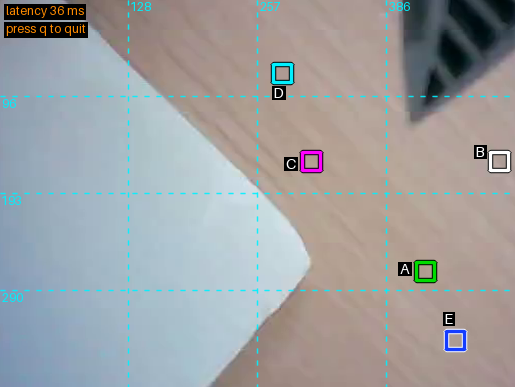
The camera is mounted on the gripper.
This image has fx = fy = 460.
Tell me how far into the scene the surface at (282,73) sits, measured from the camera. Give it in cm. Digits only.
21.5
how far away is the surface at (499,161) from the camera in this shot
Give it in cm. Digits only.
20.7
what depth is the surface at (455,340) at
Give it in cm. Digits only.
21.3
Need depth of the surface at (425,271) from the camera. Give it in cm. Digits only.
21.3
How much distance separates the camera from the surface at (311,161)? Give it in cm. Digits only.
21.6
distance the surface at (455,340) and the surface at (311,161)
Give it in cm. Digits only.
10.6
